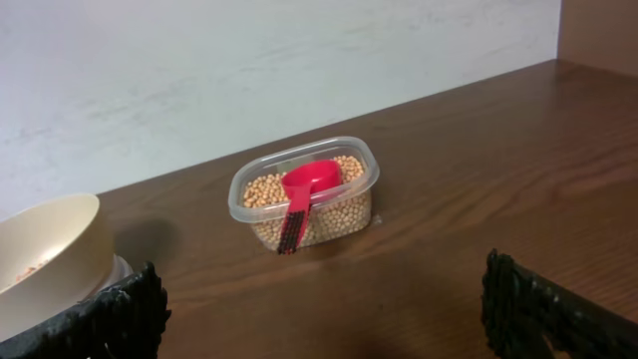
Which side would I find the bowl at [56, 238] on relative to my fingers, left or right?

left

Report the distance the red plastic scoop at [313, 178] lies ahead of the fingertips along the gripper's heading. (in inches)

~9.8 in

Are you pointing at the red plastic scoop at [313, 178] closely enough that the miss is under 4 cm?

no

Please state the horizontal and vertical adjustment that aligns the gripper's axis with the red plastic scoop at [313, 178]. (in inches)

left 0.2 in / down 3.0 in

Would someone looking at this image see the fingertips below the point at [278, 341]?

no

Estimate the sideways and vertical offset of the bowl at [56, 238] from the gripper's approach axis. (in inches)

left 12.0 in / down 5.9 in

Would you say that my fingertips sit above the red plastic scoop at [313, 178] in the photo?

no

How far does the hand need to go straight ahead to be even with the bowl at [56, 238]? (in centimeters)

~23.7 cm

